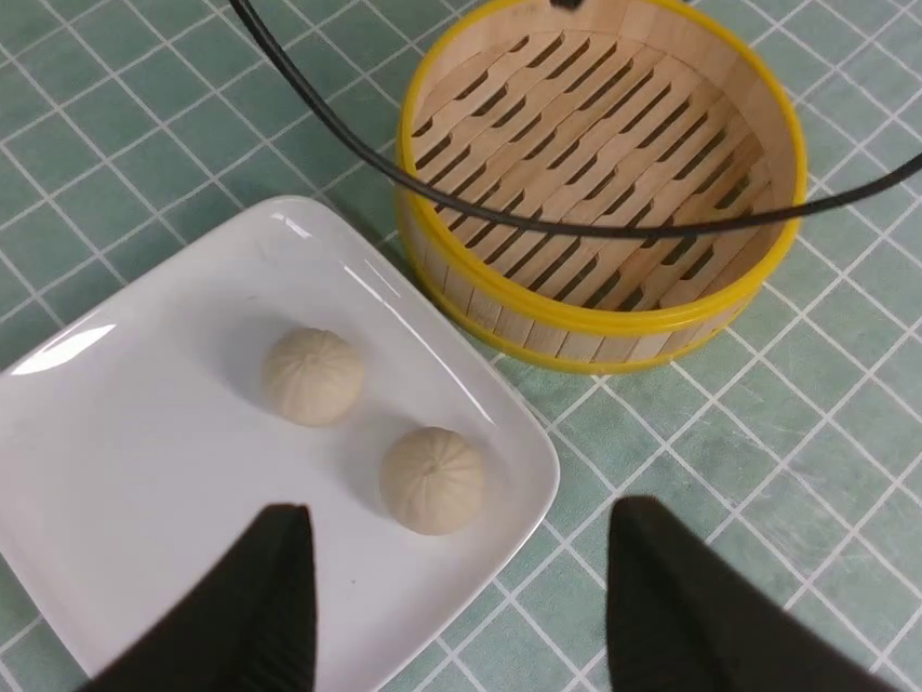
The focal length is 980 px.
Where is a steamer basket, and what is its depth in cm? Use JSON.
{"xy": [598, 115], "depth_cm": 59.1}
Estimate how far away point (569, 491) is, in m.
0.516
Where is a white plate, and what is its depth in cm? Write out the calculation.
Position in the image: (127, 455)
Endpoints: (52, 626), (462, 338)
Size in the image = sqrt((462 - 52)^2 + (626 - 338)^2) = 501 px
Physical size ≈ 24.6 cm
Depth = focal length * physical size / size in the image = 980 * 24.6 / 501 = 48.1 cm
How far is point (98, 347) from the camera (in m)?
0.528
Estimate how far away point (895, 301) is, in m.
0.579
